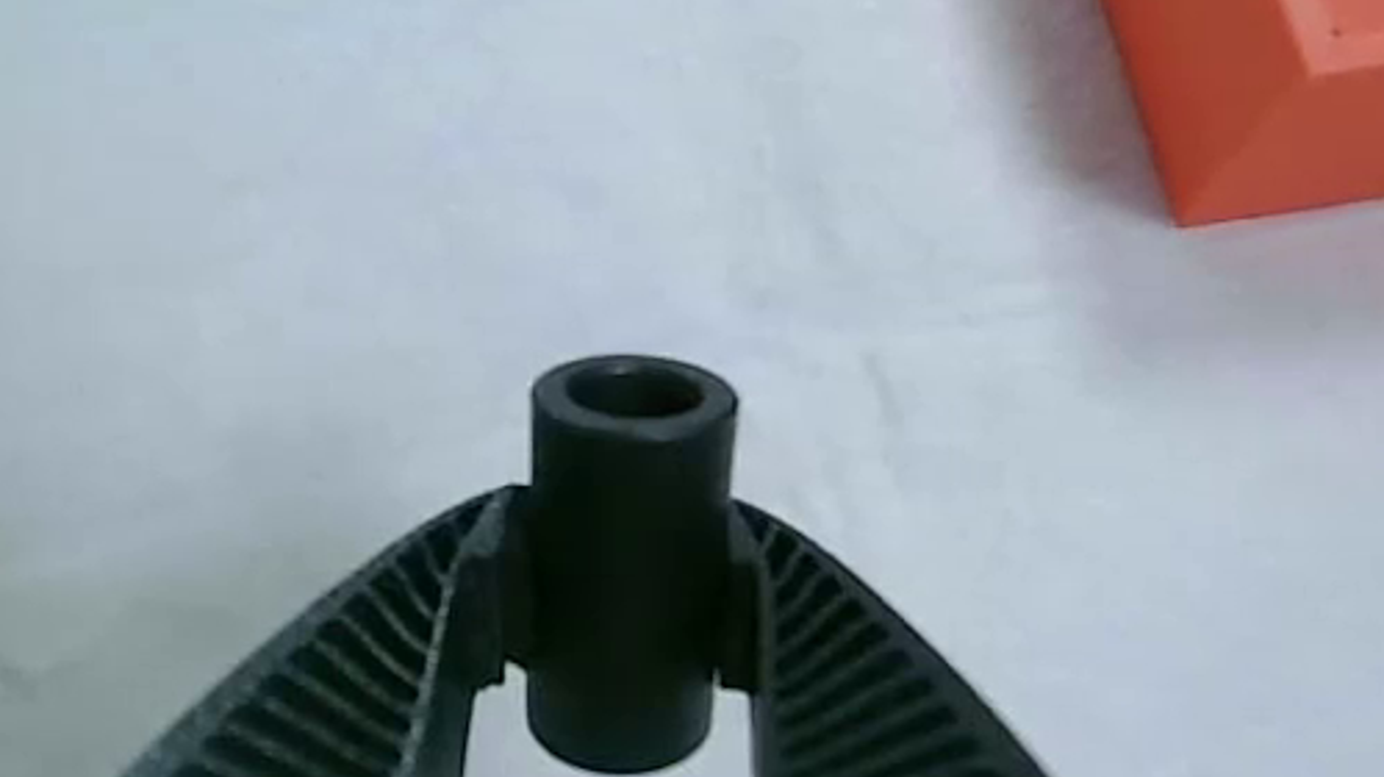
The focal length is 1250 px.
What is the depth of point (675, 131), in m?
0.234
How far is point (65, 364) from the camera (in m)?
0.221
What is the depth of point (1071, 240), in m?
0.225
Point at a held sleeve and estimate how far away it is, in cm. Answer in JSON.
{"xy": [630, 523], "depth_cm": 12.3}
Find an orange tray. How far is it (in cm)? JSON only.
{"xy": [1249, 45], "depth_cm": 19.5}
